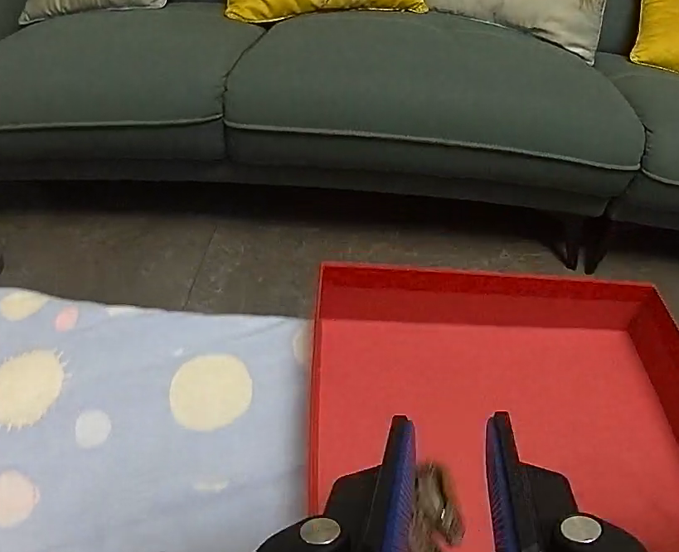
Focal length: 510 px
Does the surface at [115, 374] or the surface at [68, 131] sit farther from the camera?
the surface at [68, 131]

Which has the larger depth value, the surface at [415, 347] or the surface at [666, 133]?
the surface at [666, 133]

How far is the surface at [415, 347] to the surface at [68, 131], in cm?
73.9 cm

